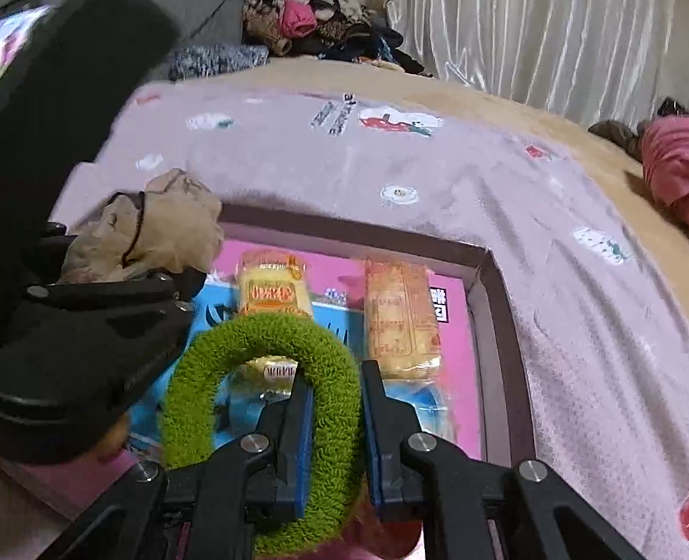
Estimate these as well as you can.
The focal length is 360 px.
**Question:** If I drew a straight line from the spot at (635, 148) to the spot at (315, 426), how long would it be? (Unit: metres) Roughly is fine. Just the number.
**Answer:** 1.52

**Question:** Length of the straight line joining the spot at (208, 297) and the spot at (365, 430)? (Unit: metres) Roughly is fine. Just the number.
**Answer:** 0.16

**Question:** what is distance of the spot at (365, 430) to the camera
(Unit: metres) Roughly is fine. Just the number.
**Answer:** 0.09

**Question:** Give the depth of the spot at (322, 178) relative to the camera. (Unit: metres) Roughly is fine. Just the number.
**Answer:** 0.34

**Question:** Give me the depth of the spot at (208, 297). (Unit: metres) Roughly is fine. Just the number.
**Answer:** 0.22

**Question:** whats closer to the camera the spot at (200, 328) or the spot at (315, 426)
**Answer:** spot at (315, 426)

